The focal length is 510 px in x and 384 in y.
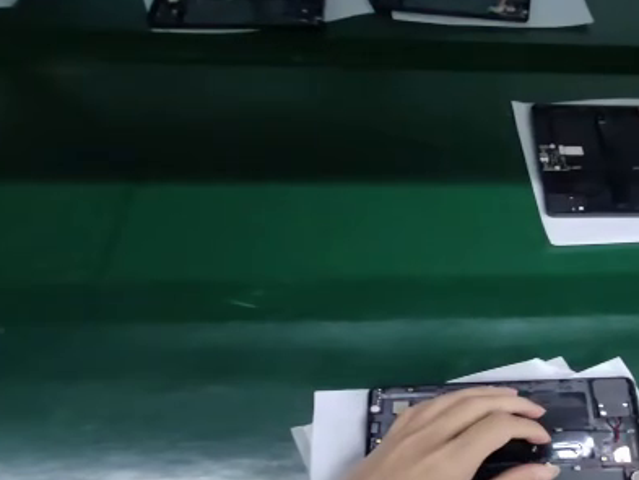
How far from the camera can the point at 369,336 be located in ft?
1.063

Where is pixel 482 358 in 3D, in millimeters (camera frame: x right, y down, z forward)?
(96, 95, 295)

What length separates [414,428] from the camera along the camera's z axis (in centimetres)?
23.7

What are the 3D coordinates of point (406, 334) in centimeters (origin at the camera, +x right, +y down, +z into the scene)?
(5.2, 7.8, 31.8)

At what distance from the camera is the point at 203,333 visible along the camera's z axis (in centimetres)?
35.5

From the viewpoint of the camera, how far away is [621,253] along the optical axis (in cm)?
32.5

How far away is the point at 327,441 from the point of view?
0.276 meters

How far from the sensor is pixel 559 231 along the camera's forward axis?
0.350 m

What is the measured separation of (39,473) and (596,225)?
15.62 inches

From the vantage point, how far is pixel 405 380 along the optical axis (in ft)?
0.978

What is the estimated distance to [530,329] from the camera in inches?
11.71

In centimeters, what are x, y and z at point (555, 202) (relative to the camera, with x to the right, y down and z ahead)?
(17.4, -4.2, 36.7)

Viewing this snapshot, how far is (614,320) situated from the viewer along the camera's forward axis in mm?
288
